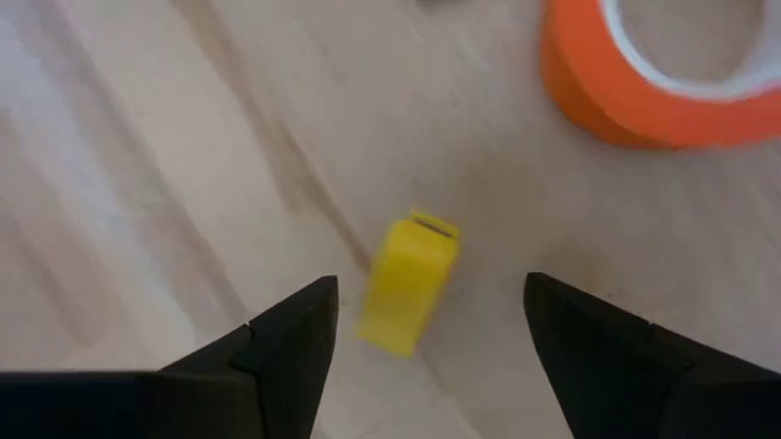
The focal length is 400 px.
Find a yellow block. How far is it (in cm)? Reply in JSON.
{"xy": [419, 250], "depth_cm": 9.6}
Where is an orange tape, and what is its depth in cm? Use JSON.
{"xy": [643, 110], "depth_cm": 8.0}
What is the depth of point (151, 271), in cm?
14.5
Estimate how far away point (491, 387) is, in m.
0.120
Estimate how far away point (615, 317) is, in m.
0.077
